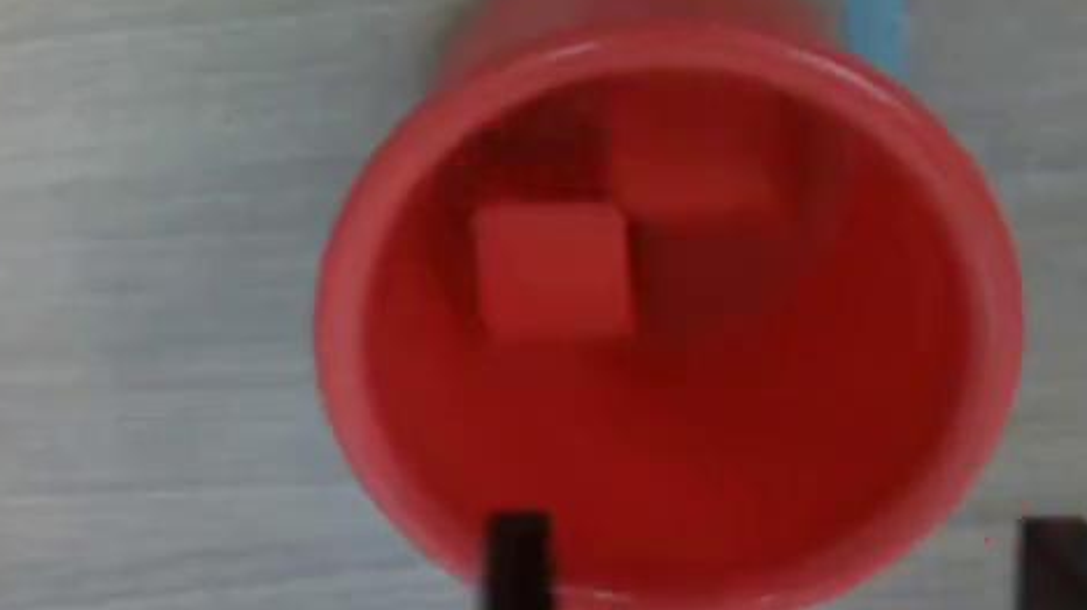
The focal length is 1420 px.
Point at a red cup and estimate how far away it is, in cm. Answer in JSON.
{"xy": [669, 287], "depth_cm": 26.4}
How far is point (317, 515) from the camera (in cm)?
29.6
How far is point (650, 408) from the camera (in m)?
0.247
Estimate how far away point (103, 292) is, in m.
0.278
